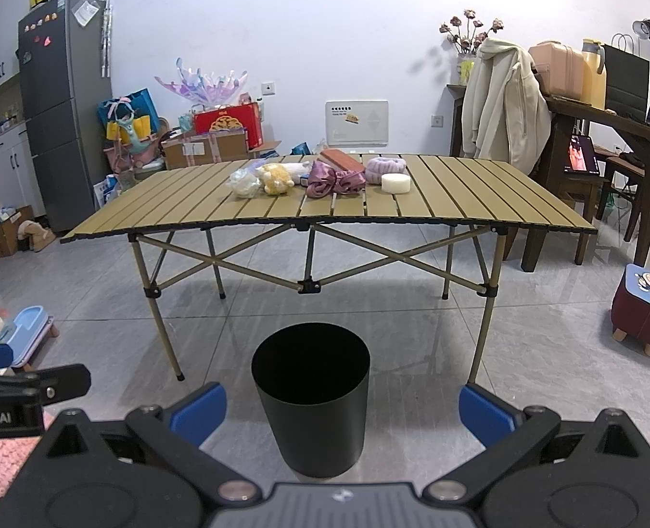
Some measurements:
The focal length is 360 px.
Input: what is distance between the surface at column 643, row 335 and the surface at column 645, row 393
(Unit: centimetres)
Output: approx. 21.8 cm
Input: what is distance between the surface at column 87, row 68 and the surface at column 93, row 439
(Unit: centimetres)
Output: approx. 289.4 cm
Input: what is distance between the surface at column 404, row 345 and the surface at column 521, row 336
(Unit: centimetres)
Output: approx. 40.6 cm
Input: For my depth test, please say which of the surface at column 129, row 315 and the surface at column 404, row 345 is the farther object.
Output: the surface at column 129, row 315
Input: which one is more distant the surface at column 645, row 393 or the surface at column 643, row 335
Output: the surface at column 643, row 335
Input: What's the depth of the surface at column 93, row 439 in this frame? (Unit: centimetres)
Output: approx. 6.2 cm
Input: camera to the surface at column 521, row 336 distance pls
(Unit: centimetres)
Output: approx. 104.0 cm
